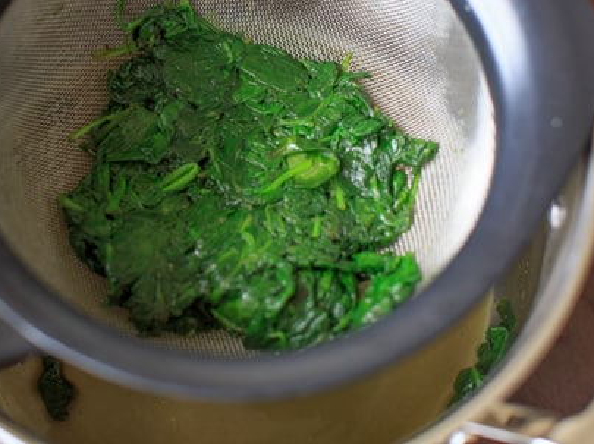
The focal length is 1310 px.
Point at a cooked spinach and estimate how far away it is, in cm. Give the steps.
Position in the image: (241, 186)
Edge pixels: (100, 54), (405, 298)
Size in pixels = √((405 − 100)² + (298 − 54)²) = 391 px
Real size ≈ 12.5 cm
Distance = focal length × real size / size in pixels = 1310 × 12.5 / 391 = 41.9 cm
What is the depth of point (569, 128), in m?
0.35
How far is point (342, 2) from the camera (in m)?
0.43
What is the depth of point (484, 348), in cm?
41.8
